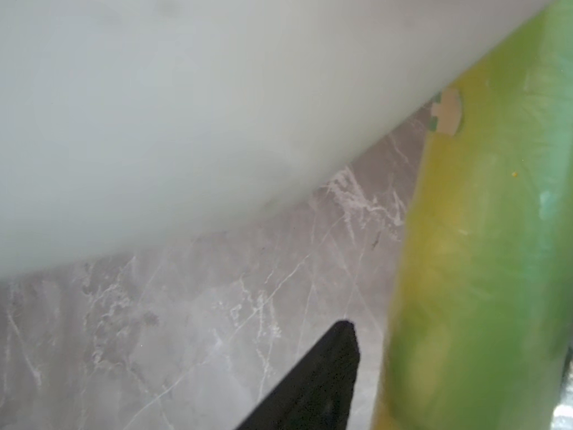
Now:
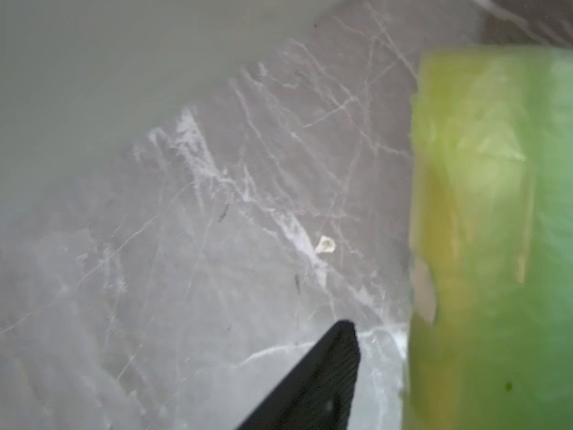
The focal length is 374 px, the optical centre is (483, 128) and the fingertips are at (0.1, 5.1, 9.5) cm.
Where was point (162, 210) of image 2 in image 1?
[314, 249]
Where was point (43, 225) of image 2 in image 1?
[199, 283]
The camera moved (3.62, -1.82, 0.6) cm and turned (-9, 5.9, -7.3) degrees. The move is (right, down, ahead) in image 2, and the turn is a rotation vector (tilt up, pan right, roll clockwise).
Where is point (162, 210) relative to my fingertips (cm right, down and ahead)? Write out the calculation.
Same point in image 1: (314, 249)
Lens distortion: small
With the camera's turn undone = (314, 249) rotated by (9, -5.9, 7.3) degrees = (261, 167)
Disparity in x = 261 − 162 = 99 px
Pixels from centre = 261 − 483 = -222 px
Depth = (focal length × move right − pixels from centre × move ahead) ÷ disparity = (374 × 3.62 − (-222) × 0.6) ÷ 99 = (1353.88 − (-133.2)) ÷ 99 = 1487.08 ÷ 99 = 15.0 cm
Right of the camera ≈ -12.9 cm
Down from the camera ≈ 3.1 cm
Offset = (right, down, depth) − fingertips = (-12.9, 3.1, 15.0) − (0.1, 5.1, 9.5) = (-13.0, -2.0, 5.5) cm
Would the fingertips close on that exact spot? no
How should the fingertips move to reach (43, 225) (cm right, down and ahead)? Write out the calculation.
Same point in image 1: (199, 283)
Lens distortion: small
With the camera's turn undone = (199, 283) rotated by (9, -5.9, 7.3) degrees = (133, 188)
Disparity in x = 133 − 43 = 90 px
Pixels from centre = 133 − 483 = -350 px
Depth = (focal length × move right − pixels from centre × move ahead) ÷ disparity = (374 × 3.62 − (-350) × 0.6) ÷ 90 = (1353.88 − (-210)) ÷ 90 = 1563.88 ÷ 90 = 17.4 cm
Right of the camera ≈ -20.6 cm
Down from the camera ≈ 4.2 cm
Offset = (right, down, depth) − fingertips = (-20.6, 4.2, 17.4) − (0.1, 5.1, 9.5) = (-20.7, -0.9, 7.9) cm
Would the fingertips close on that exact spot? no
